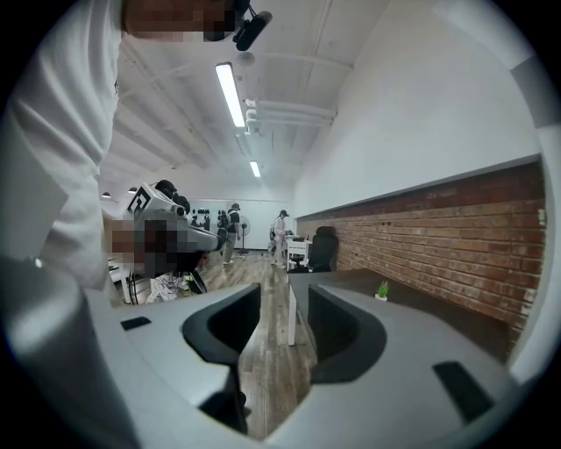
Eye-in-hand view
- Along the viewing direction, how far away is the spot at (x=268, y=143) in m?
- 2.99 metres
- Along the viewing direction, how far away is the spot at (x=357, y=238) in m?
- 1.43 metres
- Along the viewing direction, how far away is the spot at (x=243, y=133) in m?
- 2.28 metres
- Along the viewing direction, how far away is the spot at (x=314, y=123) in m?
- 1.85 metres
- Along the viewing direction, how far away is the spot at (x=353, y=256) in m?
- 1.47 metres
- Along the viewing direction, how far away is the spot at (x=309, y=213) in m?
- 3.12 metres
